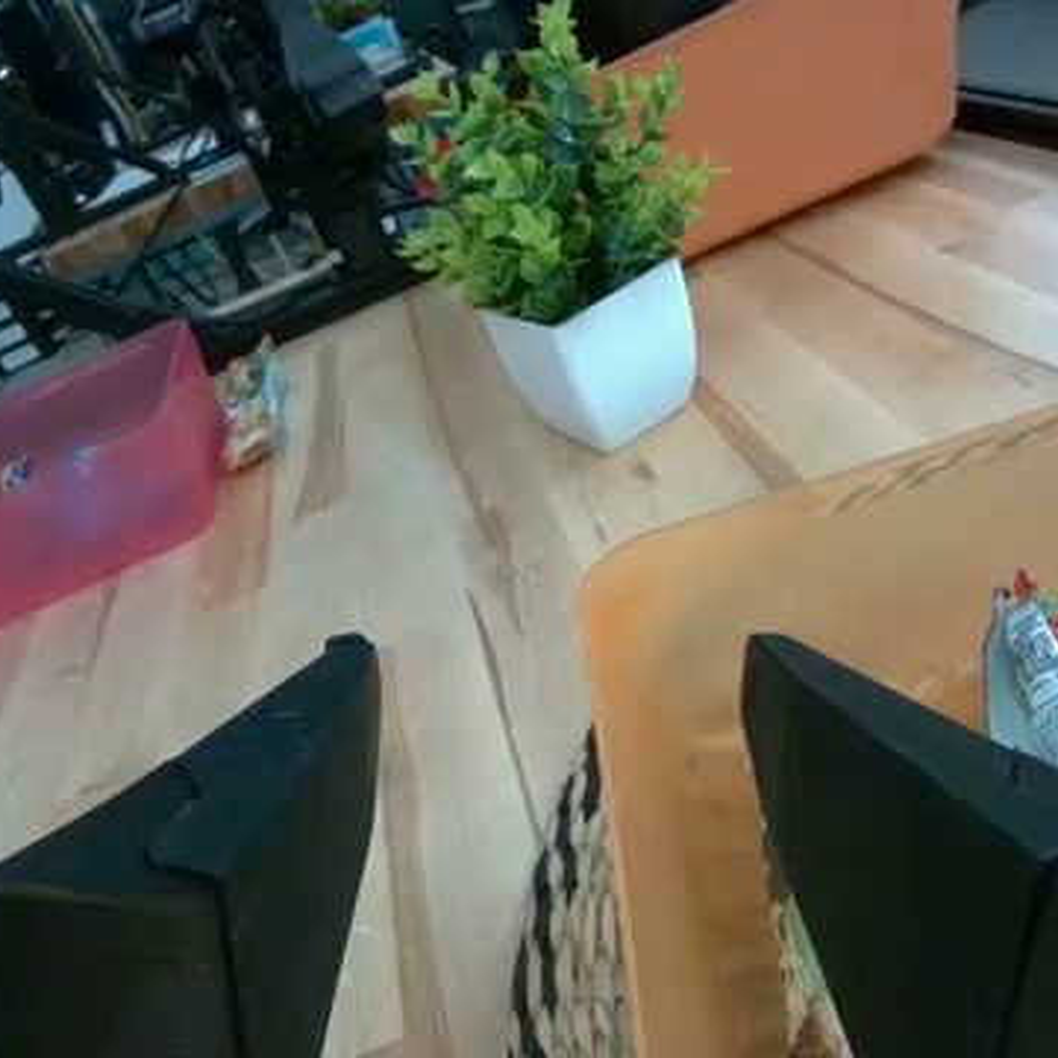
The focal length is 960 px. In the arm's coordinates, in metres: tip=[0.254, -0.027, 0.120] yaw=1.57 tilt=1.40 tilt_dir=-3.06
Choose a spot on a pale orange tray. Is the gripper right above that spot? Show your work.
Pale orange tray: at (847, 589)
Going straight down, the gripper lands: below the image
Gap right in the image ≈ 0.045 m
Gap up in the image ≈ 0.109 m
Image right, in the arm's axes = (cos(yaw), sin(yaw)) = (cos(1.57), sin(1.57)) = (0.001, 1.000)
Image up, in the arm's axes = (-sin(yaw), cos(yaw)) = (-1.000, 0.001)
Move = gap right × image right + gap up × image up = 0.045 × (0.001, 1.000) + 0.109 × (-1.000, 0.001) = (-0.109, 0.045) m
Goal = tip + move = (0.254, -0.027) + (-0.109, 0.045) = (0.145, 0.018) m
Length of the move = √((-0.109)² + 0.045²) = 0.118 m
Lined up (within 0.02 m)? 0.118 ≥ 0.02, so no
